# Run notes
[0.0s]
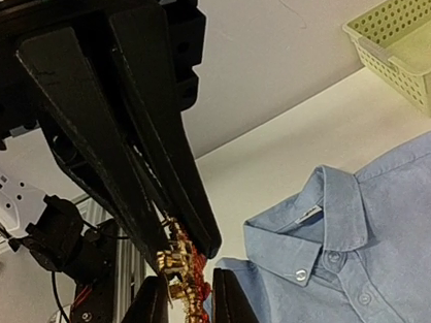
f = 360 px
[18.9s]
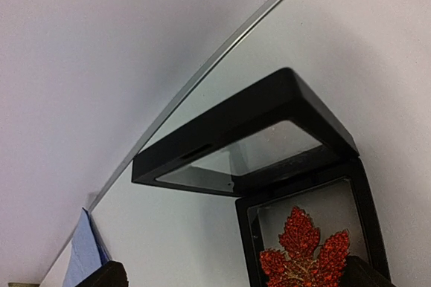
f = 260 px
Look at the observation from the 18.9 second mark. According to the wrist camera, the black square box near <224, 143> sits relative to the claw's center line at 5.8 centimeters up.
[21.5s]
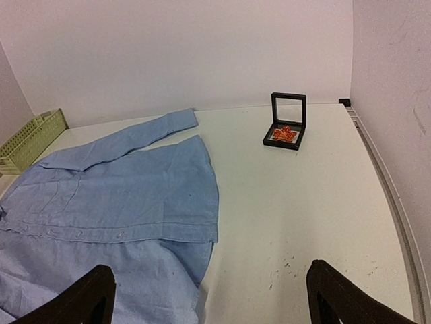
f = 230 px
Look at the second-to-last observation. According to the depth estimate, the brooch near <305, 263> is 10.5 centimeters from the camera.
